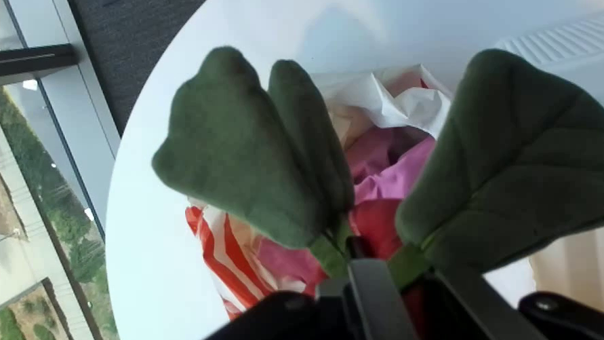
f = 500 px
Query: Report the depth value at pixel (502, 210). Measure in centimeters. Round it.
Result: Roughly 15 cm.
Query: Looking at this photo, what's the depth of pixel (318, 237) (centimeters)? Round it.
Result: 17 cm or so.
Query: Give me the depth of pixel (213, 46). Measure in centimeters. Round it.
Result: Around 55 cm.
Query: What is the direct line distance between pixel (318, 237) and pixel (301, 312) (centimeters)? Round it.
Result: I'd say 5 cm.
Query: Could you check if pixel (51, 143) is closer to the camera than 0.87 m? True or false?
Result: false
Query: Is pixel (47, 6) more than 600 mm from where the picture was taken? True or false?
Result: true
